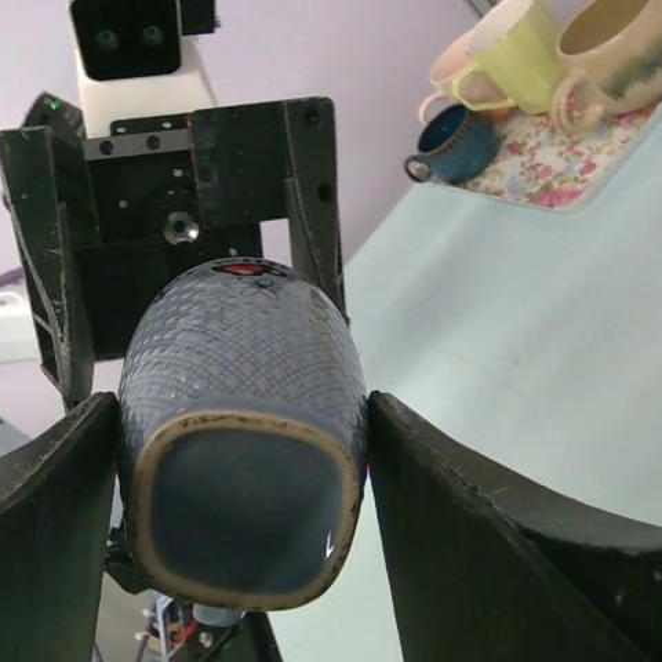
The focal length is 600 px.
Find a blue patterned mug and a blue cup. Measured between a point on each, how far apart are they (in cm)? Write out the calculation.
Blue patterned mug: at (244, 455), depth ≈ 11.3 cm
Blue cup: at (455, 155), depth ≈ 67.9 cm
Offset in the image plane ≈ 33.1 cm
Depth offset = 67.9 − 11.3 = 56.6 cm
Distance = √(offset in the image plane² + depth offset²) = √(33.1² + 56.6²) = 65.6 cm
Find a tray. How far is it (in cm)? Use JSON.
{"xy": [549, 171], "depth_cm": 60.3}
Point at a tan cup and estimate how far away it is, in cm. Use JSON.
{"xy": [630, 37], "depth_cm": 49.2}
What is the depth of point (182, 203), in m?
0.27
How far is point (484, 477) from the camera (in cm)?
8.9
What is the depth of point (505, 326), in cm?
53.9
